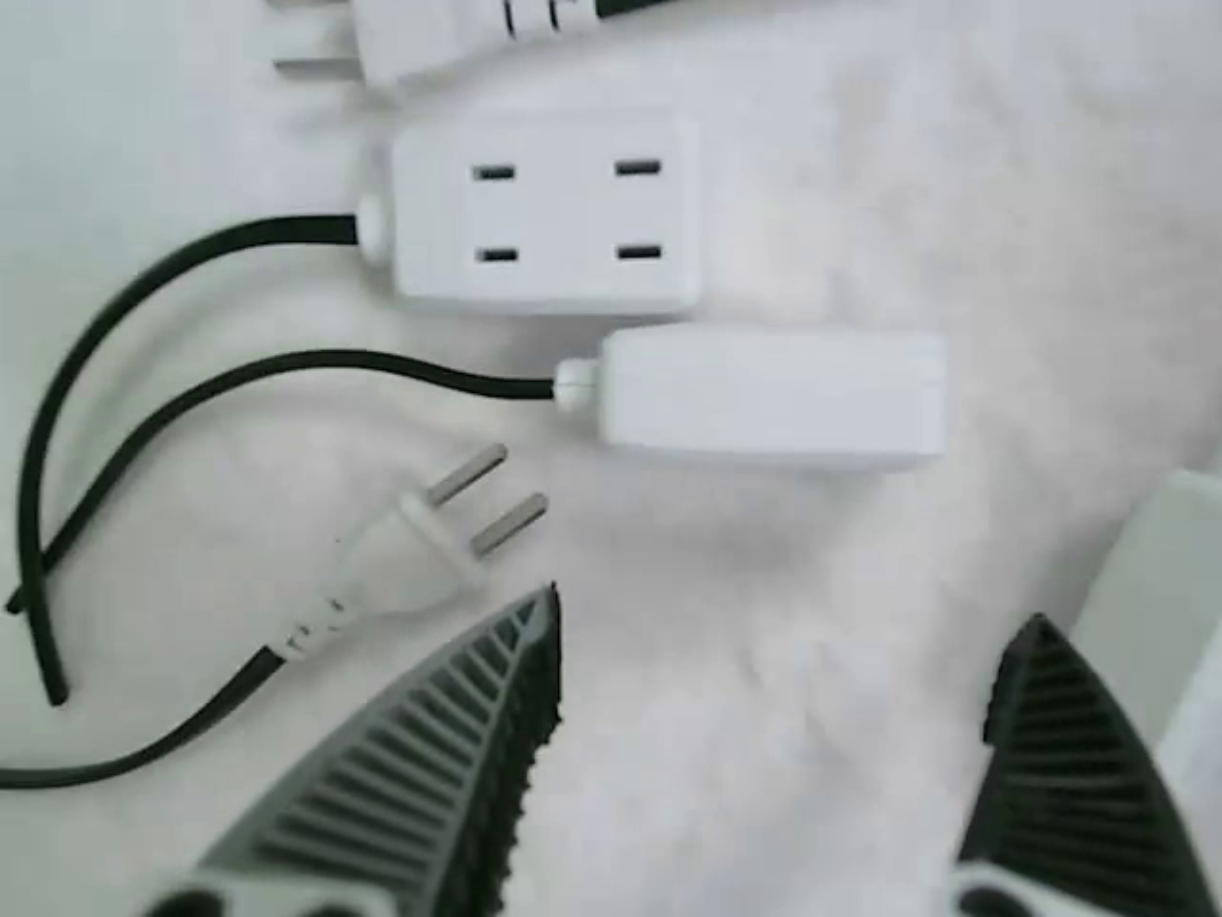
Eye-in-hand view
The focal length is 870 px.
<question>Would the loose two-prong plug sit on the right once the photo is rotated through 180 degrees?</question>
<answer>yes</answer>
<question>With the gripper at the image centre, which of its sides is less likely to bump the loose two-prong plug, right or left?</question>
<answer>right</answer>
